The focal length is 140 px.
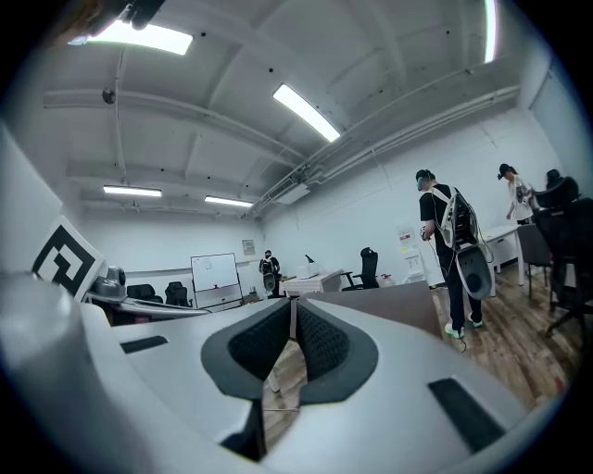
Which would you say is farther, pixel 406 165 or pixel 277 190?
pixel 277 190

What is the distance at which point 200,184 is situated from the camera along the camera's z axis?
9.540ft

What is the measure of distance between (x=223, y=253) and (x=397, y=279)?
458.2cm

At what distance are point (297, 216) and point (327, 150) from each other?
200.7 centimetres

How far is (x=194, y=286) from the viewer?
2.965 m

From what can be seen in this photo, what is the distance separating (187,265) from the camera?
10.875ft

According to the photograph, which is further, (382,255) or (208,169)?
(208,169)

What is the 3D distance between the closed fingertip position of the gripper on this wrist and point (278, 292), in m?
3.867

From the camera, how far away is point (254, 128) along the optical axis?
2174 millimetres

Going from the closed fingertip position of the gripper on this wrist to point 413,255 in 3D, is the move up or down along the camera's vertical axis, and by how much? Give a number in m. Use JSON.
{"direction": "down", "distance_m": 0.354}

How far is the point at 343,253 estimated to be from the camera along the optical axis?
308.7 centimetres

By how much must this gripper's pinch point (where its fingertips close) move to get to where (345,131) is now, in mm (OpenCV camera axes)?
(869, -1718, 1841)

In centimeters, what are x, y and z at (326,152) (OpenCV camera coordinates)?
(74.4, -178.0, 281.7)

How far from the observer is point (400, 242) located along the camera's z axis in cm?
217.8

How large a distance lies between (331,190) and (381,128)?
1838 millimetres

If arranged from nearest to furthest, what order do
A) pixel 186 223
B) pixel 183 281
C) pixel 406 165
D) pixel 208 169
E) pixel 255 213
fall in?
pixel 406 165 < pixel 208 169 < pixel 183 281 < pixel 186 223 < pixel 255 213

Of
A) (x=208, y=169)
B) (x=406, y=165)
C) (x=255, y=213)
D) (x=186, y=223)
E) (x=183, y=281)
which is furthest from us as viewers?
(x=255, y=213)

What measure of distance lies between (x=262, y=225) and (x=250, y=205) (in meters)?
1.939

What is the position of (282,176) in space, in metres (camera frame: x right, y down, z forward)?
(-0.302, -1.545, 3.696)

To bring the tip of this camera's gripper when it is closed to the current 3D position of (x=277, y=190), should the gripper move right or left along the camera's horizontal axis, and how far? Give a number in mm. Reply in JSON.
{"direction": "left", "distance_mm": 391}

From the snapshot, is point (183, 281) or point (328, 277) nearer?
point (328, 277)

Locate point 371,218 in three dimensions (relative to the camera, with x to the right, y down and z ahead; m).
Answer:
(1.619, -0.297, 2.677)

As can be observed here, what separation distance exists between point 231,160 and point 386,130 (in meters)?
3.384

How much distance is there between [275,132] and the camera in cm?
239.0

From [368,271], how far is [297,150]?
9.622ft

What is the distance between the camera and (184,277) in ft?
10.454

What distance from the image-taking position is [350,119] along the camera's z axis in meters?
2.313
